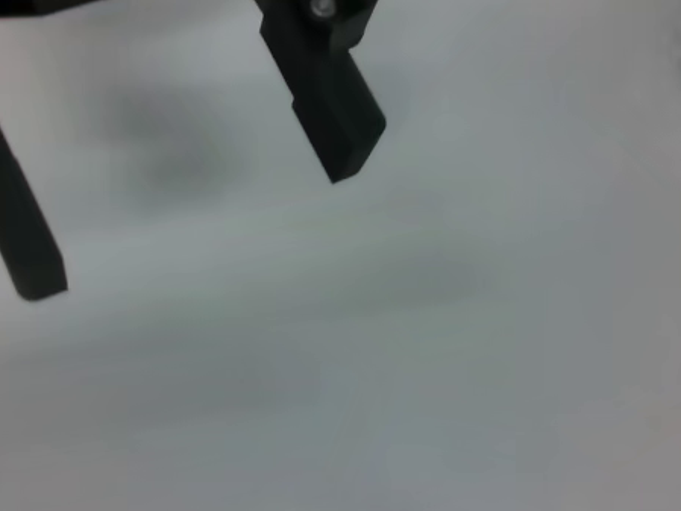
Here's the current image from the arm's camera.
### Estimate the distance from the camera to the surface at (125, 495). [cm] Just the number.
21.9

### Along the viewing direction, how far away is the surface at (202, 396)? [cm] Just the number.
22.9

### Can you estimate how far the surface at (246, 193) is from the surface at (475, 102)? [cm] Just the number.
7.1

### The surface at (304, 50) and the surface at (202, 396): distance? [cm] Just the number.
10.1

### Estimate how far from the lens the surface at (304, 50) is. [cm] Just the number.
16.4

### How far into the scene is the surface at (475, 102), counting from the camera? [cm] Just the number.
26.4

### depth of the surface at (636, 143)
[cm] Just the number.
25.5

